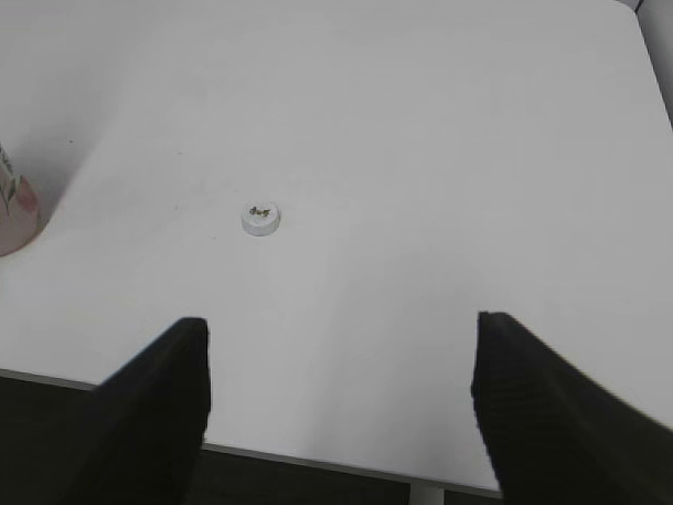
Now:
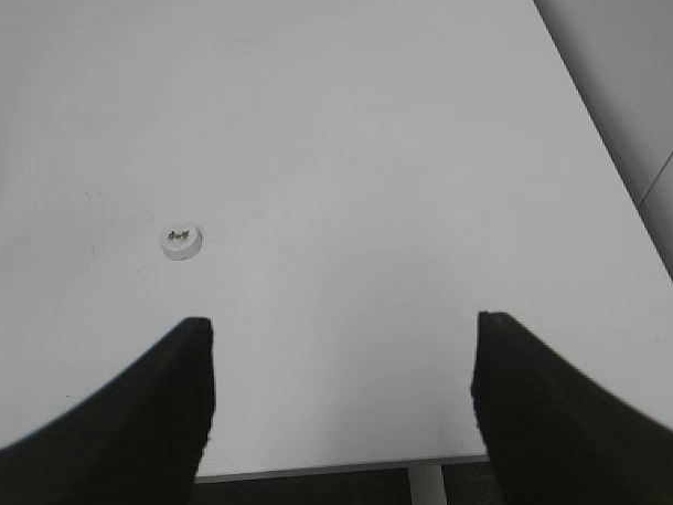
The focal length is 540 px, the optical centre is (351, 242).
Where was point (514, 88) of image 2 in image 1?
[612, 134]
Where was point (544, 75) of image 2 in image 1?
[645, 126]
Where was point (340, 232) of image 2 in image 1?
[413, 241]
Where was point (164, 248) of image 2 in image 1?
[244, 221]
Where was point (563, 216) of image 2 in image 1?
[642, 271]
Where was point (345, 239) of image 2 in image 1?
[418, 249]
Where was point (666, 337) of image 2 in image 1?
out of view
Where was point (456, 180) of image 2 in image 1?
[538, 213]
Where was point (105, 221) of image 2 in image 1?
[192, 184]
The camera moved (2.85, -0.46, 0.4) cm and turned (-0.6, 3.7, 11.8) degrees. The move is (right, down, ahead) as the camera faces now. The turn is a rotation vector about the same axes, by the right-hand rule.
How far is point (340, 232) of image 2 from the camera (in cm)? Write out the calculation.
In image 1: (413, 241)
Lens distortion: small
Without the rotation = (413, 241) rotated by (0.6, -3.7, -11.8) degrees = (376, 226)
Shift in x = 376 − 340 = 36 px
Pixels from centre = 376 − 351 = 25 px
Depth = (focal length × move right − pixels from centre × move ahead) ÷ shift = (540 × 2.85 − 25 × 0.4) ÷ 36 = (1539 − 10) ÷ 36 = 1529 ÷ 36 = 42.5 cm
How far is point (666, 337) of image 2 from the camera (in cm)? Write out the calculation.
In image 1: out of view, so can't triangulate
Depth ≈ 36.3 cm
